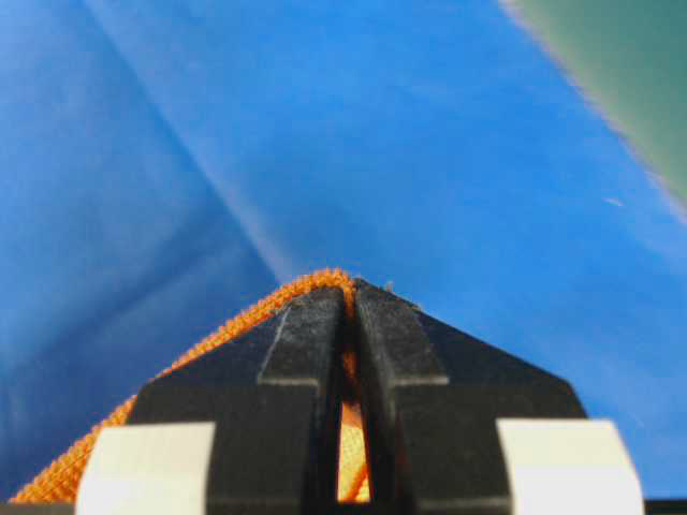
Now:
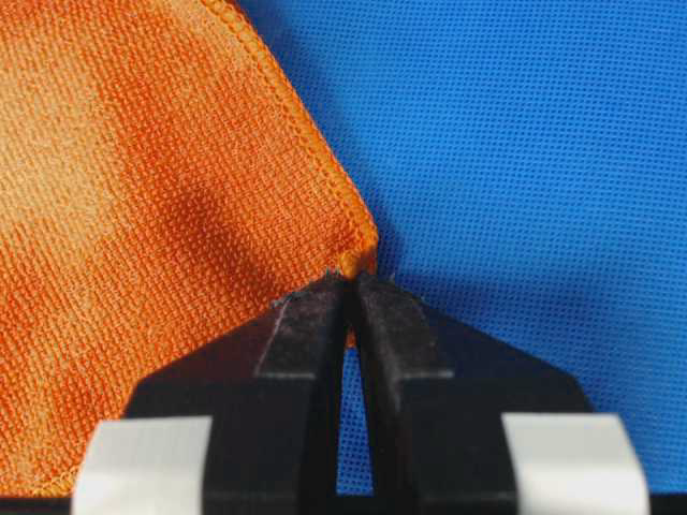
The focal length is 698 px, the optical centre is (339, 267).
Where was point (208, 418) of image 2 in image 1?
on the gripper
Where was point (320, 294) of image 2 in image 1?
moved
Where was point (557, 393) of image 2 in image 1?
on the gripper
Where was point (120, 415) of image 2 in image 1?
on the gripper
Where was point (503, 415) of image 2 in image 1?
on the gripper
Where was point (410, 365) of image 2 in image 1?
on the gripper
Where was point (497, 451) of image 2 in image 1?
on the gripper
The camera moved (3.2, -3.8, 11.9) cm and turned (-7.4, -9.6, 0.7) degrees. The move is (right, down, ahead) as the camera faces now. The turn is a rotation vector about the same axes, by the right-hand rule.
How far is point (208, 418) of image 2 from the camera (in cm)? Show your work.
In image 1: it moves with the camera, so can't triangulate
Estimated depth: about 8.6 cm
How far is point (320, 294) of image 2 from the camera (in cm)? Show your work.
In image 1: it moved, so can't triangulate
Estimated depth: about 13.9 cm
